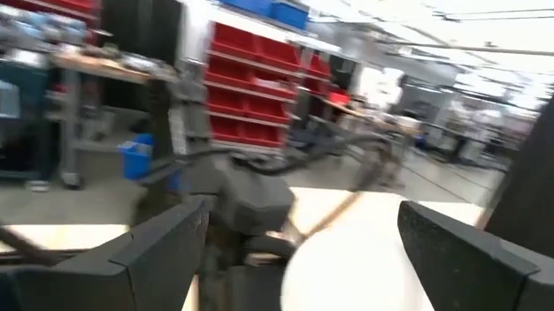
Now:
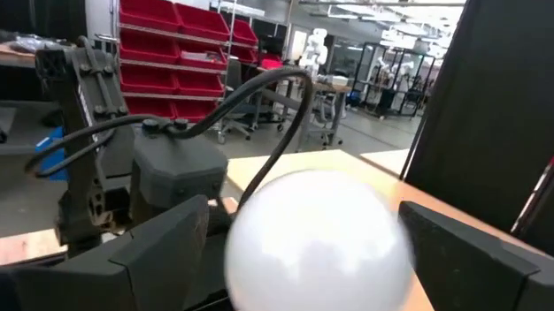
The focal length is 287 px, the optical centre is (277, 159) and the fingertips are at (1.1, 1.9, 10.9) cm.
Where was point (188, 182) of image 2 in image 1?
[265, 215]
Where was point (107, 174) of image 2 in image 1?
[190, 191]
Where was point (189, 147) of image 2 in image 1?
[269, 184]
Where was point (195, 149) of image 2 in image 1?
[274, 187]
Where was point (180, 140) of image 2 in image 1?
[261, 175]
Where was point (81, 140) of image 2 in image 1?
[173, 158]
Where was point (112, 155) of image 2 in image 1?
[198, 176]
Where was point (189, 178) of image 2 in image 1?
[267, 211]
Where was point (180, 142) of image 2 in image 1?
[261, 177]
